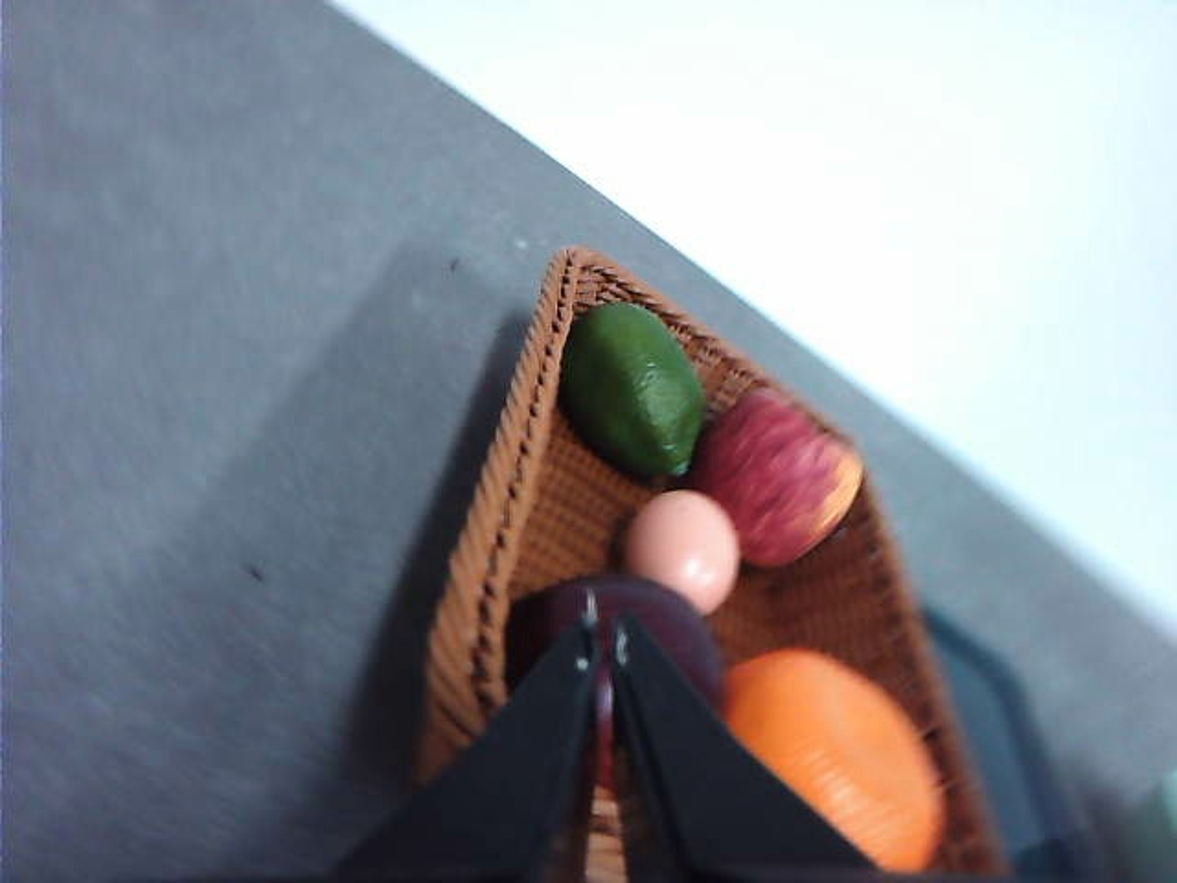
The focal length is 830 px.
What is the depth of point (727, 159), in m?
0.695
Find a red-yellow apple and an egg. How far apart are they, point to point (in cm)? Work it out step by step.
Red-yellow apple: pixel (784, 475), depth ~ 35.3 cm
Egg: pixel (679, 549), depth ~ 30.2 cm
Offset in the image plane ~ 5.4 cm
Depth offset = 35.3 - 30.2 = 5.1 cm
Straight-line distance = sqrt(offset in the image plane**2 + depth offset**2) = sqrt(5.4**2 + 5.1**2) = 7.4 cm
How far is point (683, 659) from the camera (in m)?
0.218
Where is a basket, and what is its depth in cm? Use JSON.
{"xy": [523, 422], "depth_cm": 25.6}
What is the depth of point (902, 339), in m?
0.776
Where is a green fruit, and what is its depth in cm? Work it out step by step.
Position in the image: (631, 385)
Edges: (582, 437), (684, 350)
Size in pixels = sqrt((684 - 582)**2 + (437 - 350)**2) = 134 px
Real size ~ 6.0 cm
Depth = focal length * real size / size in pixels = 830 * 6.0 / 134 = 37.2 cm
